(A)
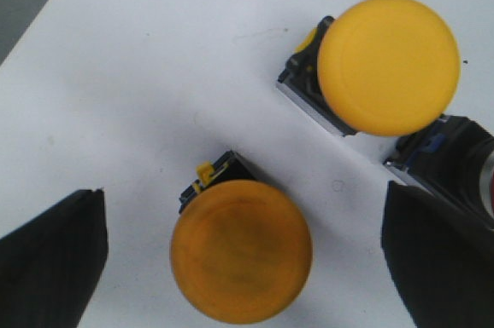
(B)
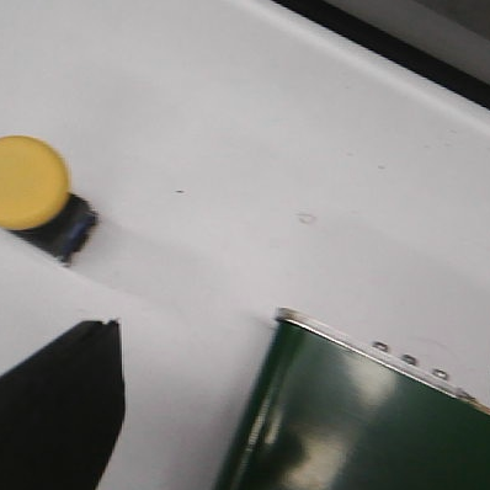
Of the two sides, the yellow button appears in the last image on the left.
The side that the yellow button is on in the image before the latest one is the right.
